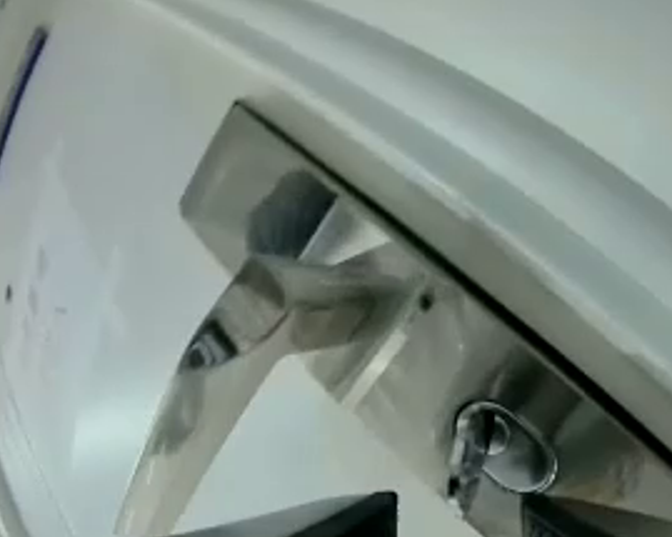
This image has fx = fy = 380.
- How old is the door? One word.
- Unknown
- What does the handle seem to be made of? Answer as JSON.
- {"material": "metal"}
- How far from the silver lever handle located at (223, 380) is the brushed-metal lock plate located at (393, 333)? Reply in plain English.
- I'd say 2.3 in.
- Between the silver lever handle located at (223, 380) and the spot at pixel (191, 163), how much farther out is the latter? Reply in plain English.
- Around 4.3 in deeper.
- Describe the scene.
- A shiny silver lever handle is mounted on a long plate on a white door, seen at a tilt. An oval lock fitting sits on the same plate, beside a pale door frame. Dark gripper fingers show at the bottom edge.
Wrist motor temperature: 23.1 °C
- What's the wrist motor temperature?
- The wrist motor temperature is 23.1 °C.
